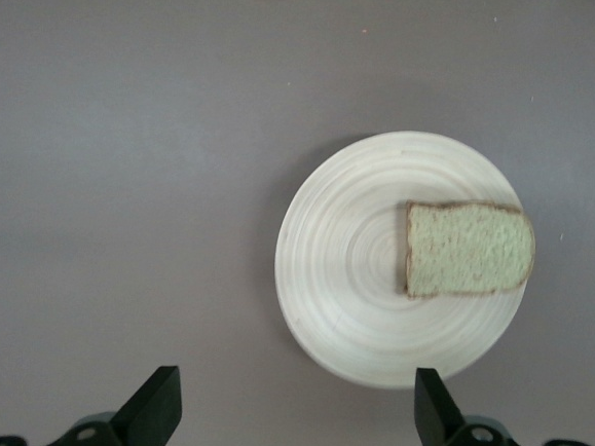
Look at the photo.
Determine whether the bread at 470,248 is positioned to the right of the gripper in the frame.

Yes

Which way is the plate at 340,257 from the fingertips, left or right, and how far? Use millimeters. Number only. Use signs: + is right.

+31

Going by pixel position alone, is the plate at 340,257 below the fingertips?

No

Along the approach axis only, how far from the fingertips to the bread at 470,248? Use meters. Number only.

0.30

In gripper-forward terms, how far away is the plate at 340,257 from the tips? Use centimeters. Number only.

32

